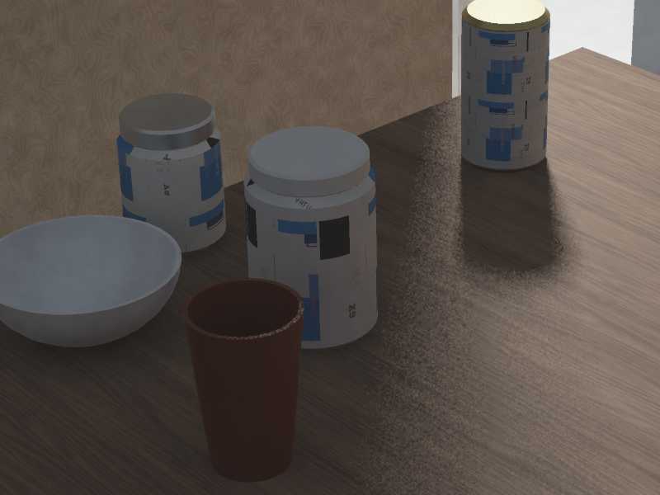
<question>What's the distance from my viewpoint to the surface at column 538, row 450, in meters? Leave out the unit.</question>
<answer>1.14</answer>
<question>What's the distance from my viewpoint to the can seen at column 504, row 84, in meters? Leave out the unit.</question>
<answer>1.42</answer>
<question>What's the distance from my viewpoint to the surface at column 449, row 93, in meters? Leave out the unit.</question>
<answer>1.85</answer>
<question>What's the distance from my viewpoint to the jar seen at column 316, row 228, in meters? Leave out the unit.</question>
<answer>1.19</answer>
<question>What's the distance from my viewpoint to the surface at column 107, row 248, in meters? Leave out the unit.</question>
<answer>1.32</answer>
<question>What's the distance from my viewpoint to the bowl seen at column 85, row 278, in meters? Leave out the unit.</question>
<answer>1.32</answer>
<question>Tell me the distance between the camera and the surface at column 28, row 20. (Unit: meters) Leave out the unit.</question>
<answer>1.50</answer>
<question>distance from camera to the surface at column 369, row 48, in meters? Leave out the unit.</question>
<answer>1.76</answer>
